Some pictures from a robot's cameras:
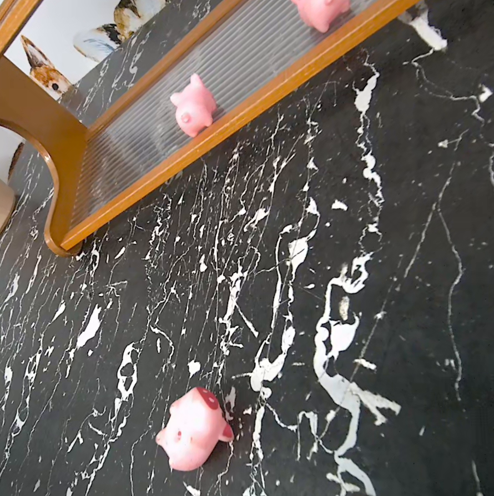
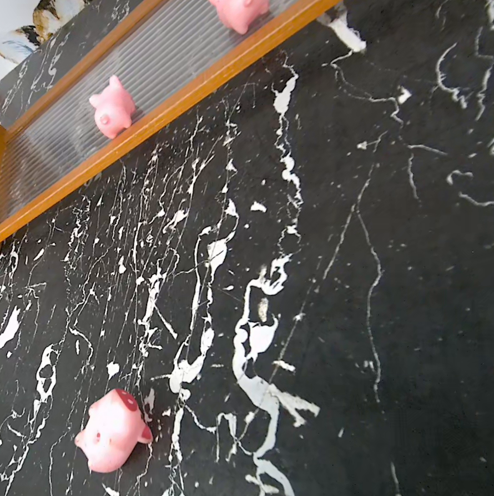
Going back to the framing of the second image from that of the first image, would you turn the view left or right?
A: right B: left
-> A: right
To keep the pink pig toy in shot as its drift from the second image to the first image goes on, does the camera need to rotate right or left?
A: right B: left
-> A: right
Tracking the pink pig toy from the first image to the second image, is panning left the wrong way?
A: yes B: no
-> B: no
